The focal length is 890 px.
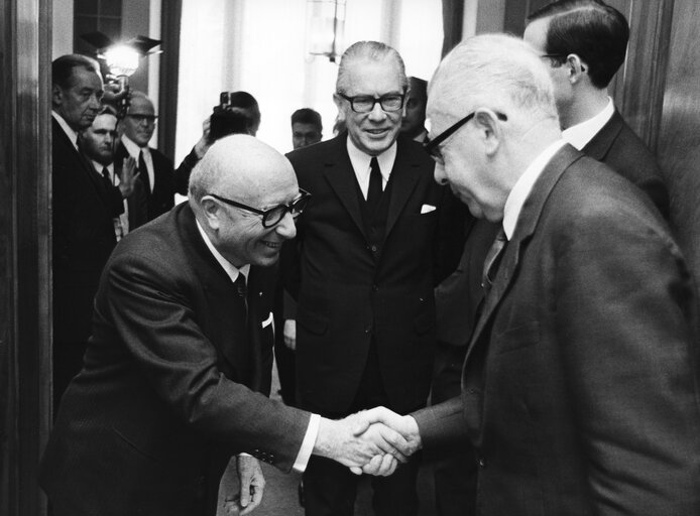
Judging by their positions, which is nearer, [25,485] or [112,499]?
[112,499]

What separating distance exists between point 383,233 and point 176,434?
39.8 inches

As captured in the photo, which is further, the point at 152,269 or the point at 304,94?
the point at 304,94

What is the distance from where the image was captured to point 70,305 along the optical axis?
3.40m

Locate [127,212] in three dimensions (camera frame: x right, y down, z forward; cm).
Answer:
(-112, -23, 450)

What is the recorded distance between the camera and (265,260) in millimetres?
2072

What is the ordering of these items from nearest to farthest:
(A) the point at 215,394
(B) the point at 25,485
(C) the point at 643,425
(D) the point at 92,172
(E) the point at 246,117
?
(C) the point at 643,425, (A) the point at 215,394, (B) the point at 25,485, (D) the point at 92,172, (E) the point at 246,117

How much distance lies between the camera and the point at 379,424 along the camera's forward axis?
222 cm

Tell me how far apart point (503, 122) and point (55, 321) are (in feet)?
7.92

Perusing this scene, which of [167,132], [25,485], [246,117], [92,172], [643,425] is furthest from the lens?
[167,132]

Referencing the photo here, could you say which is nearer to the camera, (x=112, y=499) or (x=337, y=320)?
(x=112, y=499)

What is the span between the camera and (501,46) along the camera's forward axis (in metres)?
1.47

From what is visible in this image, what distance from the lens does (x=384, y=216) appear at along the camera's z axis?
2.76m

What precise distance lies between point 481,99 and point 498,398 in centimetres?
48

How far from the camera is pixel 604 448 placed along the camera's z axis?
1200 millimetres

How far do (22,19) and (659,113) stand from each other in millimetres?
1733

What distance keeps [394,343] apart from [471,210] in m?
1.15

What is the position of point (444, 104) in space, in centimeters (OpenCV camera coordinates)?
(16, -26, 151)

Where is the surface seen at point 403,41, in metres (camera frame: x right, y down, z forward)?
(0.51, -2.03, 8.41)

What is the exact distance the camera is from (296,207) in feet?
6.97

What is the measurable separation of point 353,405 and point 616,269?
1692 mm

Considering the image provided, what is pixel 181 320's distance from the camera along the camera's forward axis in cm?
188

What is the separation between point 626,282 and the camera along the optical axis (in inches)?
46.7
